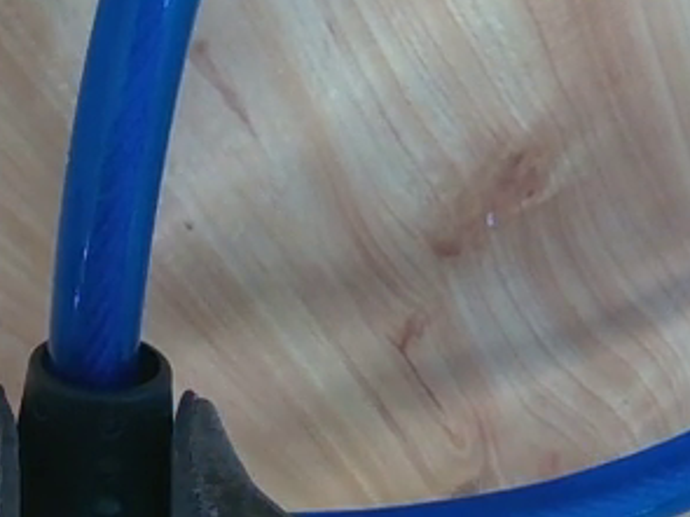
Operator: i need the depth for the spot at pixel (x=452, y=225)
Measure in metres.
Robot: Around 0.20 metres.
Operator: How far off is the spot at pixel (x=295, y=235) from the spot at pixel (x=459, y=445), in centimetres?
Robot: Around 7 centimetres.
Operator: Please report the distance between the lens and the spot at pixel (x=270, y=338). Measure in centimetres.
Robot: Around 19 centimetres.
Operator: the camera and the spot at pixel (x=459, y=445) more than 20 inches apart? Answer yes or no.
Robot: No.
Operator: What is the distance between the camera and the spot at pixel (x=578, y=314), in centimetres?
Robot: Around 23 centimetres.
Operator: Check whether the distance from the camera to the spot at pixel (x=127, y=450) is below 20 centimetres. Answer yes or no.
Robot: Yes.
